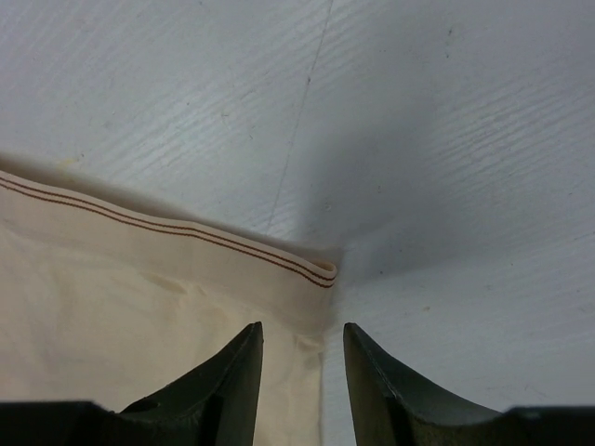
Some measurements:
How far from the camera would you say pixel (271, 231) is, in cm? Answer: 17.4 cm
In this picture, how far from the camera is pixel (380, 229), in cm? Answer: 16.0 cm
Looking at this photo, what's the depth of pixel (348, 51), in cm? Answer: 12.3 cm
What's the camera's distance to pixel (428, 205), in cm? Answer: 14.9 cm
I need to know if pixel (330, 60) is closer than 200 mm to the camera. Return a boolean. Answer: true
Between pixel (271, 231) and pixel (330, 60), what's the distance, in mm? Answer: 81 mm
